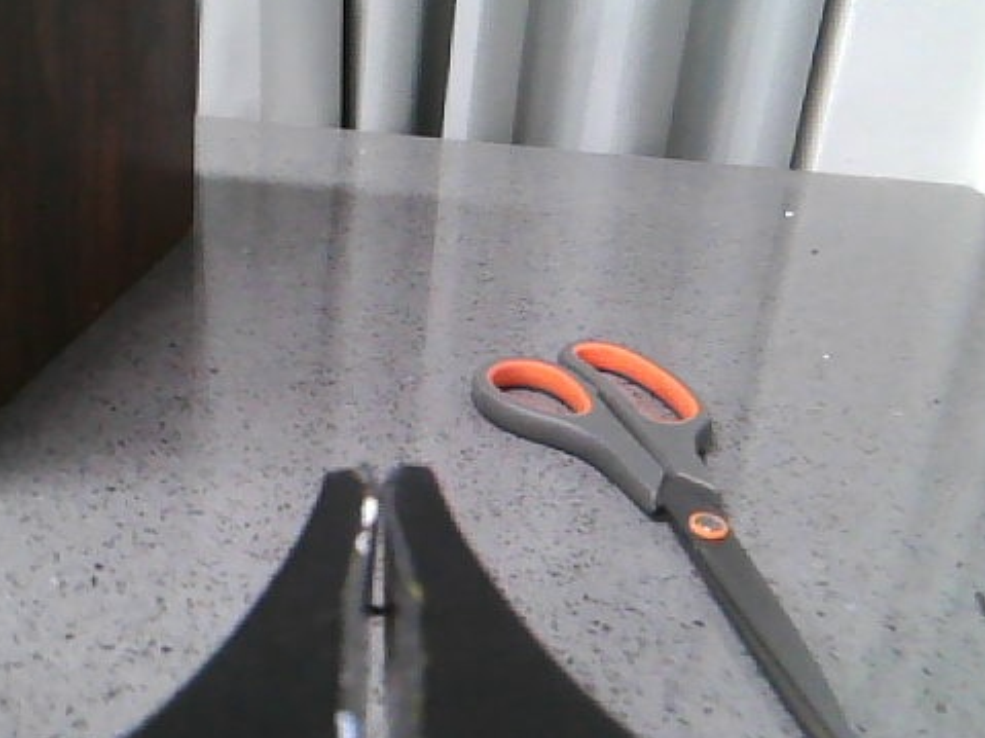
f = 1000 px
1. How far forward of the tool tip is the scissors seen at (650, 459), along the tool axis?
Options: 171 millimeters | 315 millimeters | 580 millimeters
171 millimeters
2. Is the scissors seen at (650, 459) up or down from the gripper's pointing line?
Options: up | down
down
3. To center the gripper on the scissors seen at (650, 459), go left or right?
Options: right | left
right
